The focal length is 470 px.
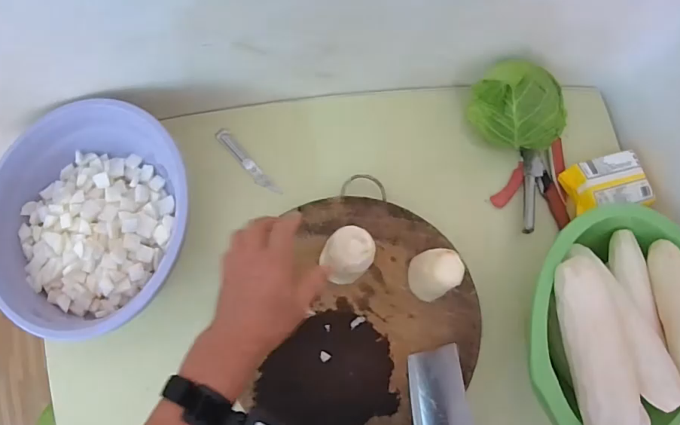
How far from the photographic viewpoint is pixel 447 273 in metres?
0.503

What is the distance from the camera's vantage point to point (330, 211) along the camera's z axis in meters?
0.592

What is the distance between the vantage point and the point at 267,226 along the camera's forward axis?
43.7cm

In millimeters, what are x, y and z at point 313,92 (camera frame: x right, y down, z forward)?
(-34, -153, 578)

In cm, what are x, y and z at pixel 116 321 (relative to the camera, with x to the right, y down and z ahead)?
(-26.3, 12.2, 48.7)

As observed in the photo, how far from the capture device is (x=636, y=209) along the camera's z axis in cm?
54.2

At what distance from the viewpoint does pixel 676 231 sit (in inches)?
20.89

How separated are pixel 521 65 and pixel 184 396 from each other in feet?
1.875

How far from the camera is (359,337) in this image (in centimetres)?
55.6

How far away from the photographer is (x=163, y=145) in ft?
1.748

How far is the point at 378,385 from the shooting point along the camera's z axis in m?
0.541

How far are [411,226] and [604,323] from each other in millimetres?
275

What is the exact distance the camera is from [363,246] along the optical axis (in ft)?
1.643

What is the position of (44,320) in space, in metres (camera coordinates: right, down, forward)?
(-0.375, 0.126, 0.489)
